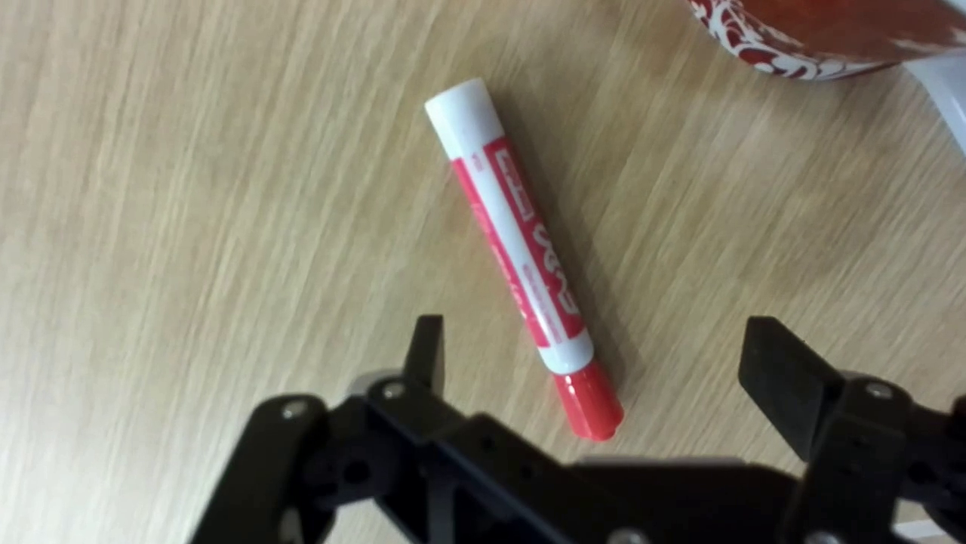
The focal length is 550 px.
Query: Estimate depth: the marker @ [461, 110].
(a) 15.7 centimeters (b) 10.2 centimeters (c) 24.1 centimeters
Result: a
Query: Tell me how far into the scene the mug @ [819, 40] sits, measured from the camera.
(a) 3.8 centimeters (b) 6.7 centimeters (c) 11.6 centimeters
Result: c
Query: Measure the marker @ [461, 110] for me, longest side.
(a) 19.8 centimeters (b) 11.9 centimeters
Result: b
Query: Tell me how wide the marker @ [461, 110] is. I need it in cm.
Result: 1.7 centimeters.
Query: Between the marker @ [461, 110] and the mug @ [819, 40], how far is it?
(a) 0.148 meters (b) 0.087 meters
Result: b
